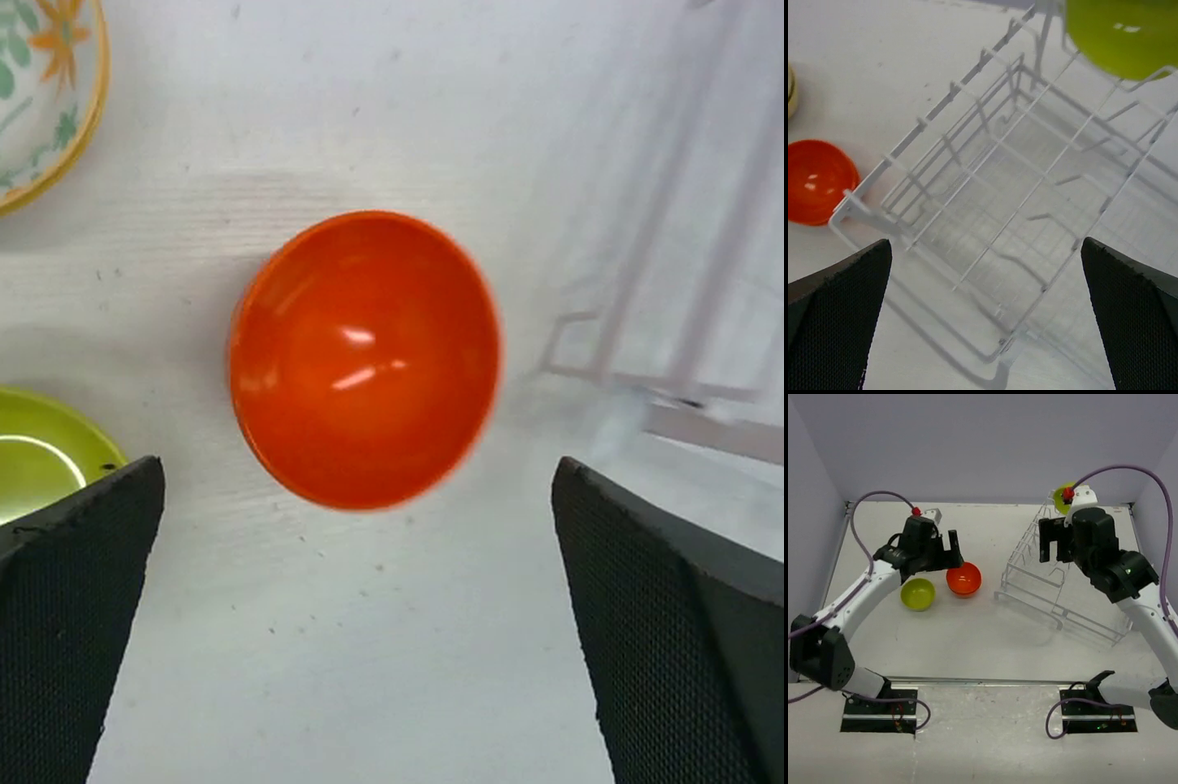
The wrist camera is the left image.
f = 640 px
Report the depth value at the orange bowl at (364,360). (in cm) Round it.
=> Looks like 29 centimeters.
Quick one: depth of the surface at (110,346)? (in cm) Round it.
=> The depth is 28 centimeters.
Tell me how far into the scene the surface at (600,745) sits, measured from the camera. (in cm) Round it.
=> Somewhere near 41 centimeters.
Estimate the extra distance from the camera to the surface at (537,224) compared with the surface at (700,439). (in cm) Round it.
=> Something like 8 centimeters.
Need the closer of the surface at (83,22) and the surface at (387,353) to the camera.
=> The surface at (83,22) is closer to the camera.
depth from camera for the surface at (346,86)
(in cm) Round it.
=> I'd estimate 30 centimeters.
